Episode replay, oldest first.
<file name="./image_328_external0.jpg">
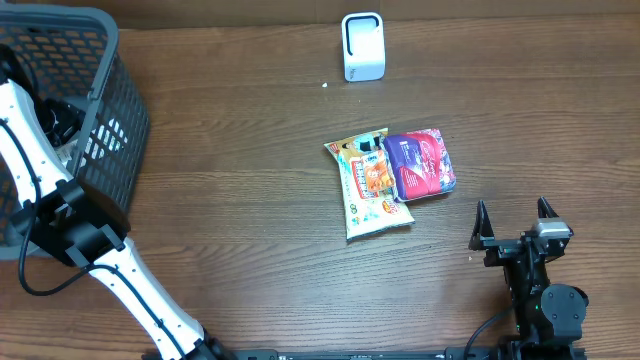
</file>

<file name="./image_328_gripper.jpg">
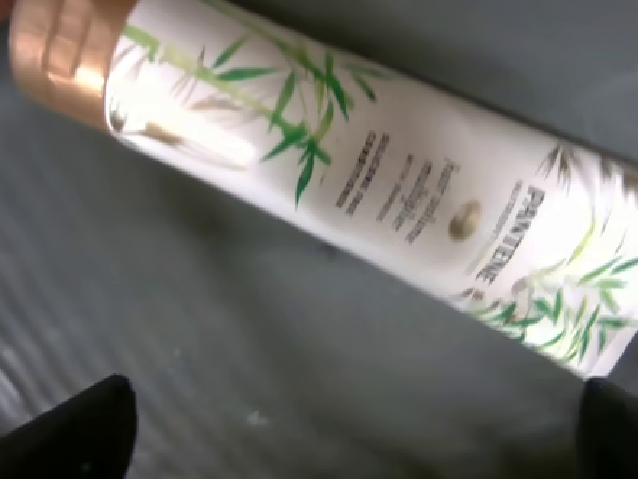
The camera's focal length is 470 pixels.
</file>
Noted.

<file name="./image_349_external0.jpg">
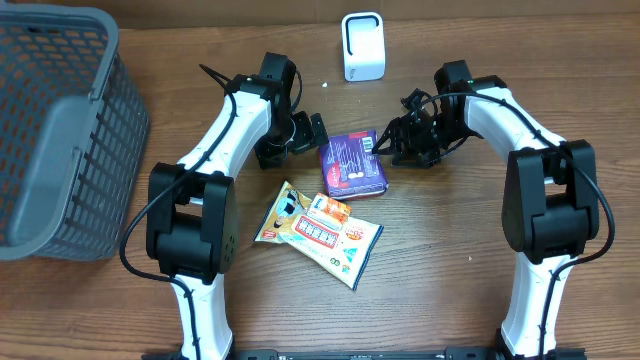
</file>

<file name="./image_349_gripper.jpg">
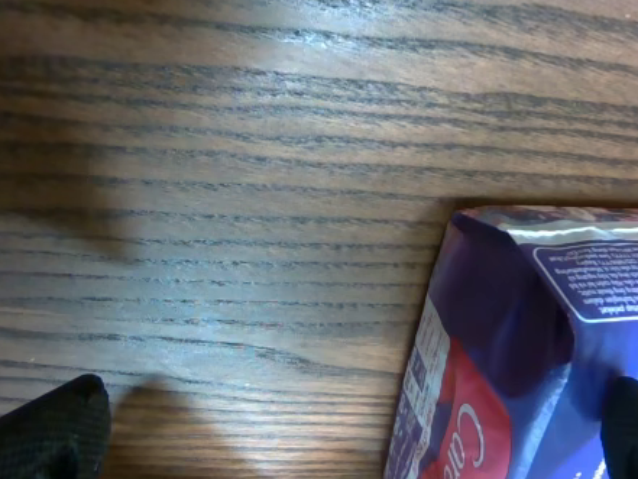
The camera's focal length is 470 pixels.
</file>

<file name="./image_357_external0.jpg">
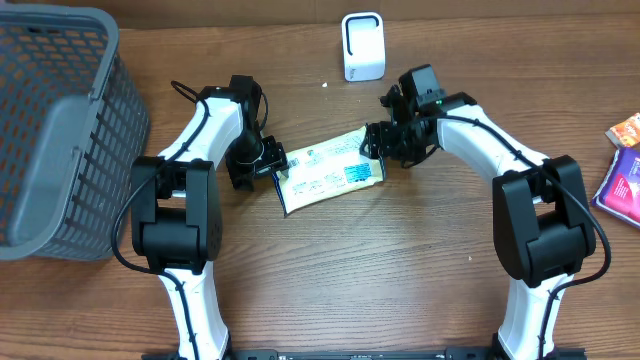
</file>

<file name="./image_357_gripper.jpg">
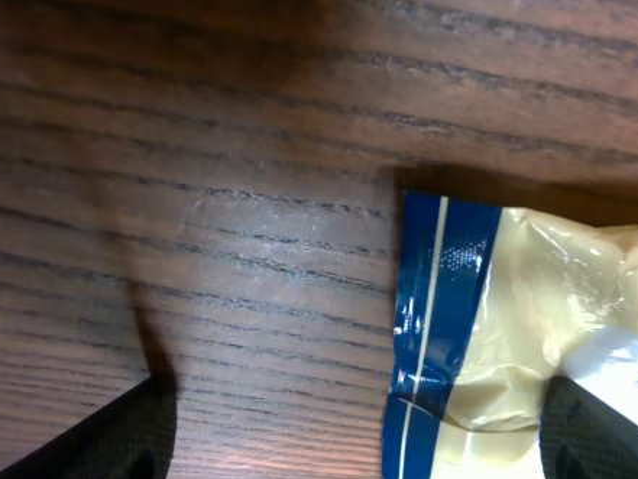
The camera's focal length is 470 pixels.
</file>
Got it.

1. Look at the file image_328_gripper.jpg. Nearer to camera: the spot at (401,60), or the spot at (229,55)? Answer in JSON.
{"result": "spot at (229,55)"}
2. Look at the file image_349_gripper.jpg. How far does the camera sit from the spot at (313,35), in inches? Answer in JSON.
{"result_in": 4.1}
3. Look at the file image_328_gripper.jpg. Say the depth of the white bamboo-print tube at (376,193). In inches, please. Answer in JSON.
{"result_in": 5.2}
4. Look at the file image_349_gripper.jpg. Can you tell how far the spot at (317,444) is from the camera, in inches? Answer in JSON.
{"result_in": 6.3}
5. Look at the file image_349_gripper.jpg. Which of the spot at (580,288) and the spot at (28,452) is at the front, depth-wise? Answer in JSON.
{"result": "spot at (28,452)"}
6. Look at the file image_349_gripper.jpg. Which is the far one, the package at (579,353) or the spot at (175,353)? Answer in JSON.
{"result": "spot at (175,353)"}
